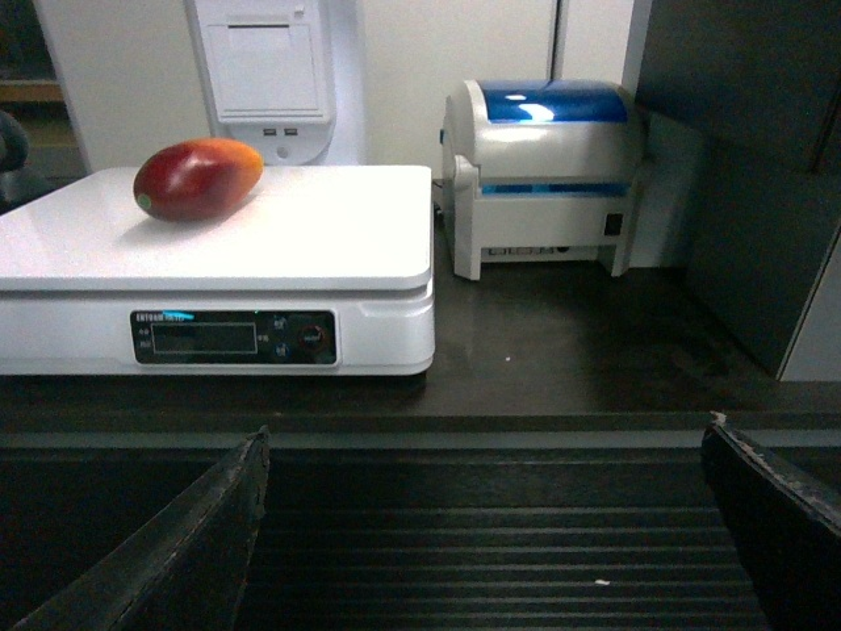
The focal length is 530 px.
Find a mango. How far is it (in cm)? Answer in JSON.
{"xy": [199, 179], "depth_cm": 38.7}
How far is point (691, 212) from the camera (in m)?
0.511
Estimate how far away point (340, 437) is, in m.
0.357
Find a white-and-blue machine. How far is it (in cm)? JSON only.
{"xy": [545, 172], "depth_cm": 47.2}
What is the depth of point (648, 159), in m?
0.474
